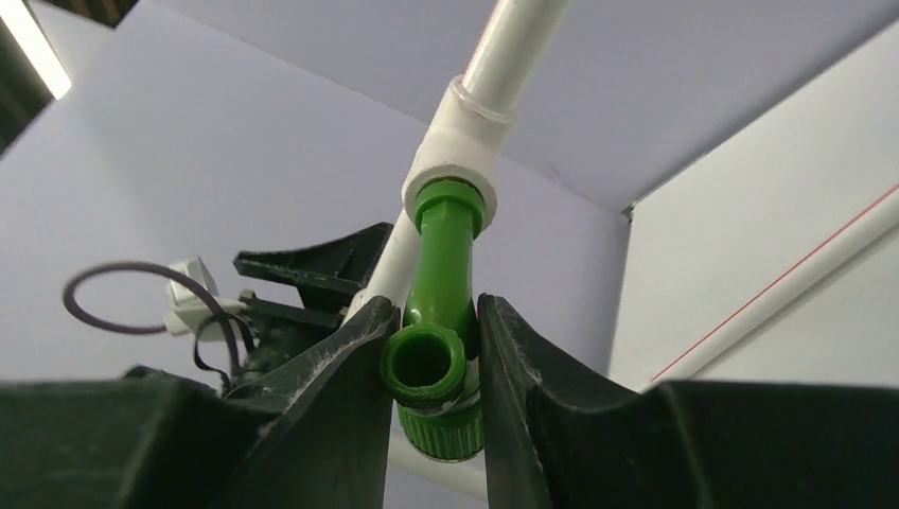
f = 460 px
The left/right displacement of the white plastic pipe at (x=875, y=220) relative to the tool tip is 37 centimetres to the right.
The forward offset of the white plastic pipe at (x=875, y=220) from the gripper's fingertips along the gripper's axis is 19 centimetres.
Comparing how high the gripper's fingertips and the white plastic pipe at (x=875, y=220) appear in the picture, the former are lower.
